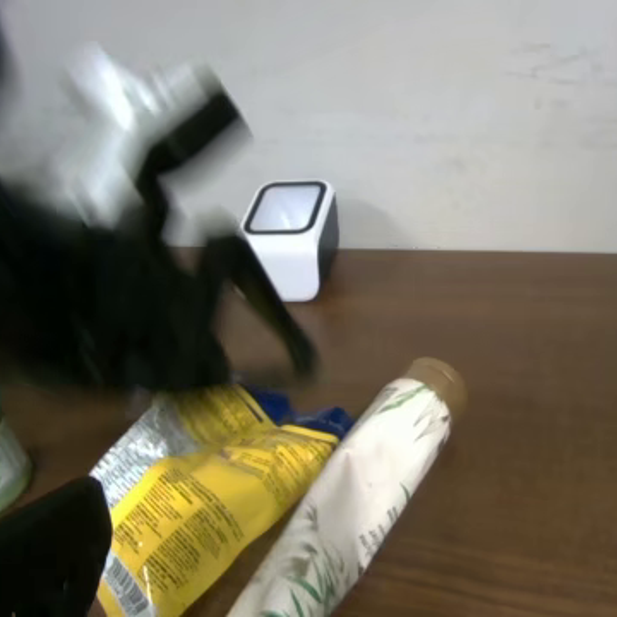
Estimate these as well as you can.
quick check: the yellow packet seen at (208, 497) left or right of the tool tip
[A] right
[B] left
[B] left
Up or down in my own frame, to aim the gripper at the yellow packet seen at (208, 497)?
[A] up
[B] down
[B] down
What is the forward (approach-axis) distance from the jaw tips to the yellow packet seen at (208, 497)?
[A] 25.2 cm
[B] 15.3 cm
[B] 15.3 cm
